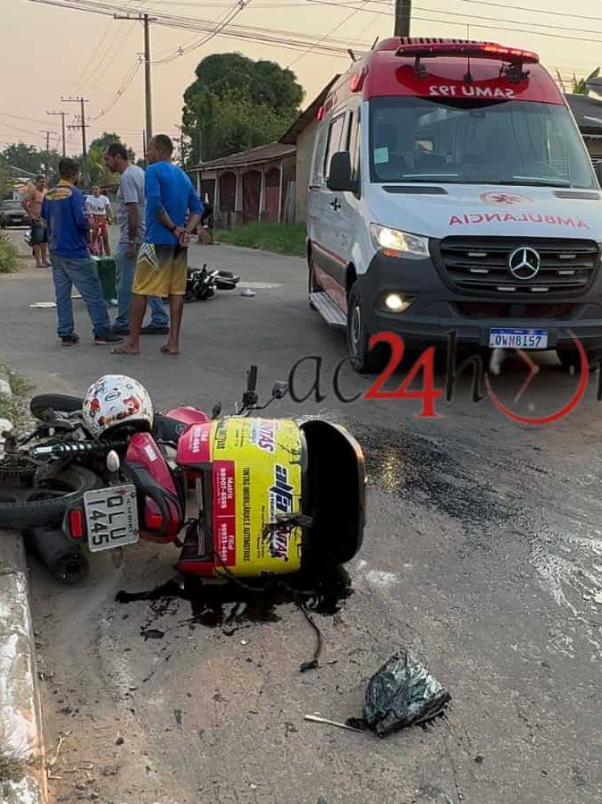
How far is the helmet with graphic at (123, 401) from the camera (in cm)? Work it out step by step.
Endpoints: (83, 405), (153, 405)
Physical size ≈ 29.6 cm
Size in the image = 153 − 83 = 70 px
Focal length ≈ 870 px
Distance = focal length × physical size / size in the image = 870 × 29.6 / 70 = 367.9 cm
